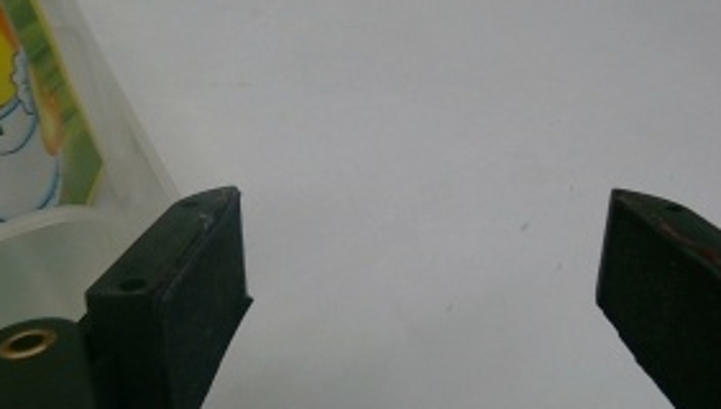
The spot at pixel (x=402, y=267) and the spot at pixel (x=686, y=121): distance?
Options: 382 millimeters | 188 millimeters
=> 188 millimeters
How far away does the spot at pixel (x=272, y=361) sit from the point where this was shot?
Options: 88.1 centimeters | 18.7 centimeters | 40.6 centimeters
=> 18.7 centimeters
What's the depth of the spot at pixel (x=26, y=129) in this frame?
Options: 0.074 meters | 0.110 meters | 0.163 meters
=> 0.163 meters
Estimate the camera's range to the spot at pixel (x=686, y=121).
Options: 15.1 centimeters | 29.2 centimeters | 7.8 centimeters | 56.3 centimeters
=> 29.2 centimeters
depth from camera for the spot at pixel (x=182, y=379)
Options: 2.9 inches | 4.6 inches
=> 2.9 inches
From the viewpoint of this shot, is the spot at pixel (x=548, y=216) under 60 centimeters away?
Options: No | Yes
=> Yes
